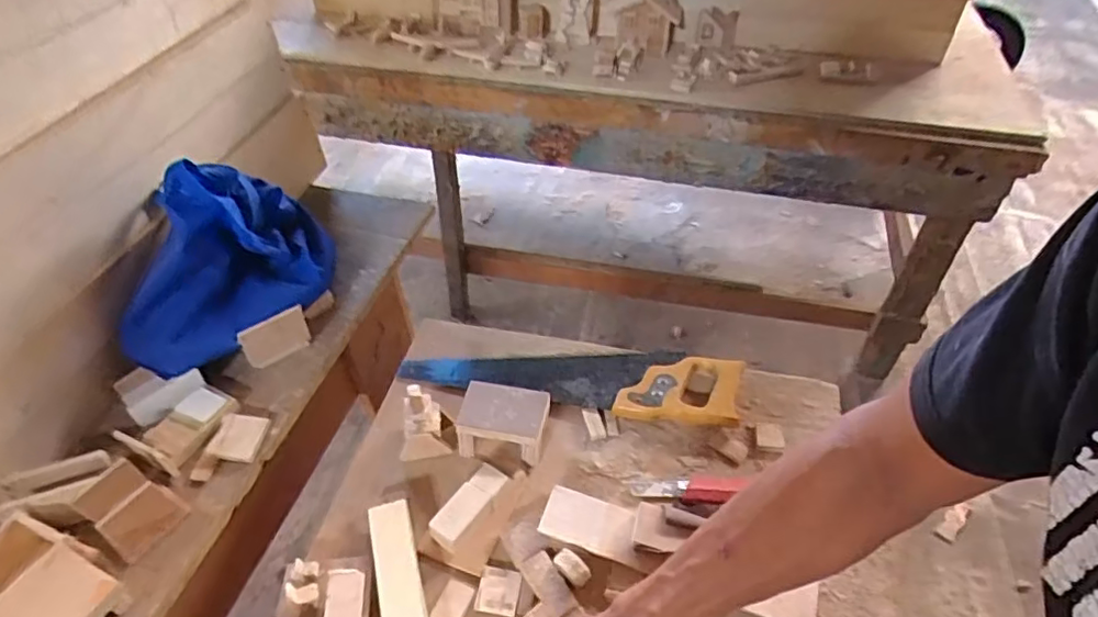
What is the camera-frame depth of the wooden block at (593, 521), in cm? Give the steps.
Edges: (538, 526), (637, 561)
True size parallel to the image plane ≈ 10.5 cm
Apparent size = √((637 - 538)² + (561 - 526)²) = 105 px
Focal length ≈ 630 px
Distance = focal length · true size / apparent size = 630 · 10.5 / 105 = 63.0 cm
